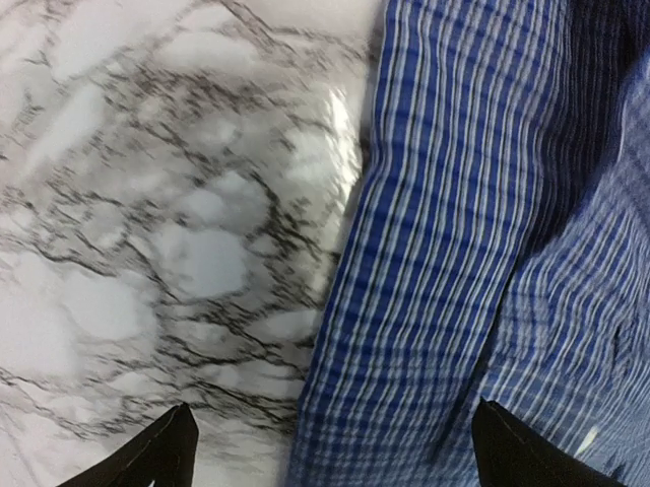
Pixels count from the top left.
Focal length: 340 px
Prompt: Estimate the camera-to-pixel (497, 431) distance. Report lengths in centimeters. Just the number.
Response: 7.7

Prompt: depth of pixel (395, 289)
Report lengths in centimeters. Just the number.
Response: 9.9

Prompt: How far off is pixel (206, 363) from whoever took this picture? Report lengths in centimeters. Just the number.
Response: 10.3

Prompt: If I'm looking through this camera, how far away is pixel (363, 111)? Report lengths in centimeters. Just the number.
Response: 9.9

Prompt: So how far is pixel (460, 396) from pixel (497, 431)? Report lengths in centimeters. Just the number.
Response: 3.2

